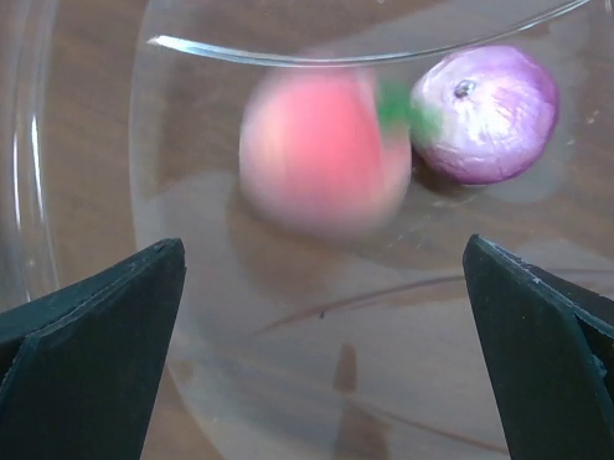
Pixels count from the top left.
Should the hand be moved left or right to match up with the purple onion?
right

Ignoring left-right and up-down, how far ahead of the fingers along the gripper's pointing direction is the purple onion (inches)? Round it.
4

